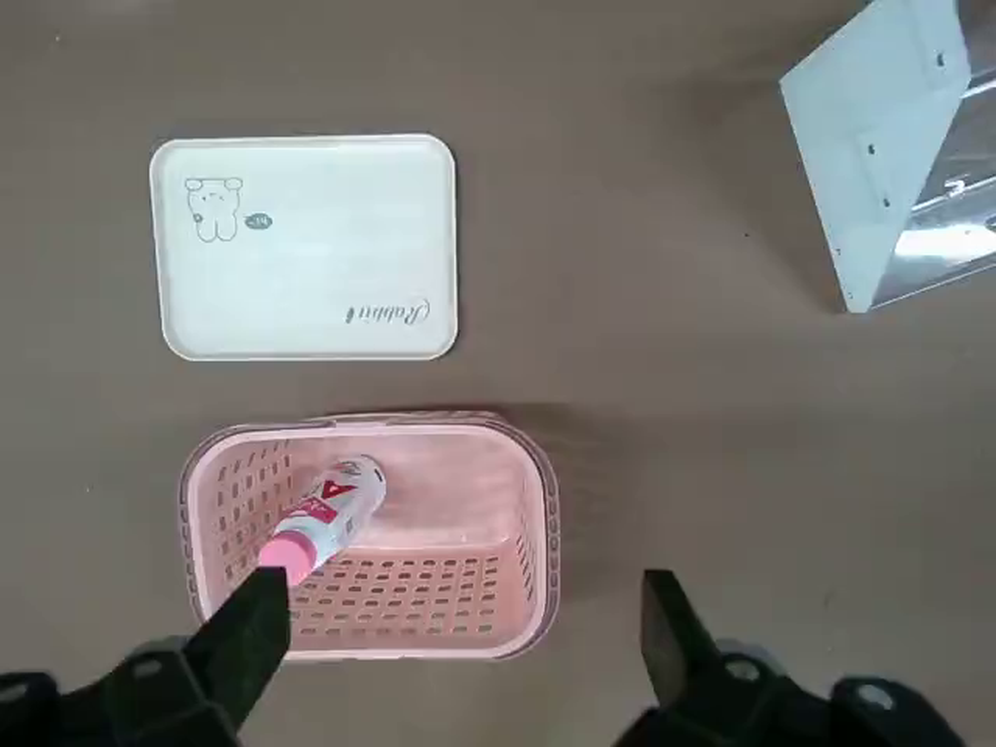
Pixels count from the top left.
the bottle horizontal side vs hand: Left
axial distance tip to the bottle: 0.308 metres
